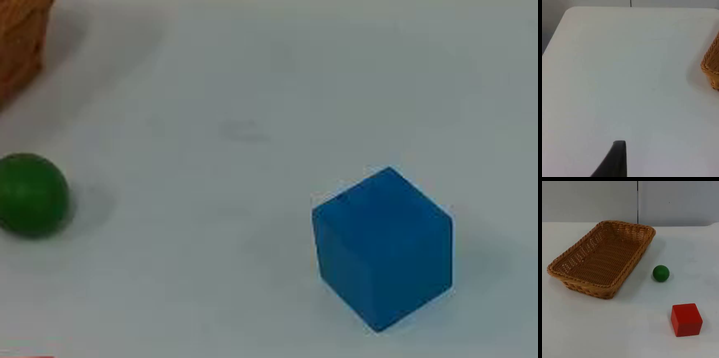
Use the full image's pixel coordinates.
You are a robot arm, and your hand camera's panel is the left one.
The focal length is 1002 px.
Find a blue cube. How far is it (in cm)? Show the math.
Position in the image: (385, 245)
Opposite edges: (349, 189), (423, 306)
Span in the image = sqrt((423 - 349)^2 + (306 - 189)^2) = 138 px
True span ≈ 6.9 cm
Distance = focal length * true span / span in the image = 1002 * 6.9 / 138 = 50.1 cm
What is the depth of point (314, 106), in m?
0.616
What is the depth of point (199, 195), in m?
0.568
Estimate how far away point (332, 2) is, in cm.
68.7
